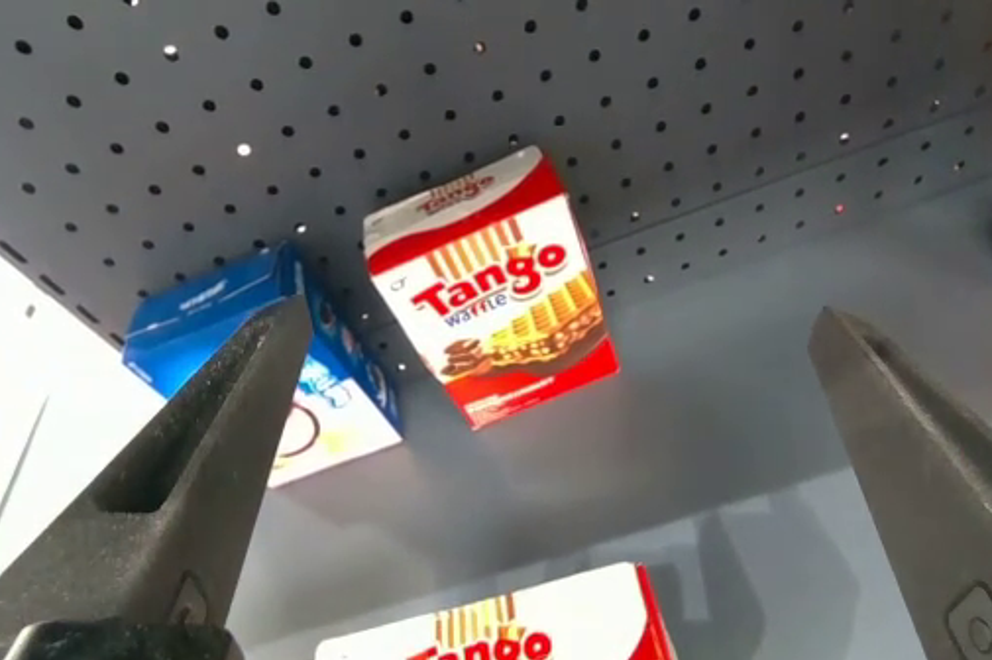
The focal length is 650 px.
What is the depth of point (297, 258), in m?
0.362
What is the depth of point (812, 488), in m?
0.315
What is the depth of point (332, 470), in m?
0.428
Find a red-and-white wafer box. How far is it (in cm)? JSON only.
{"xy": [476, 254], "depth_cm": 31.5}
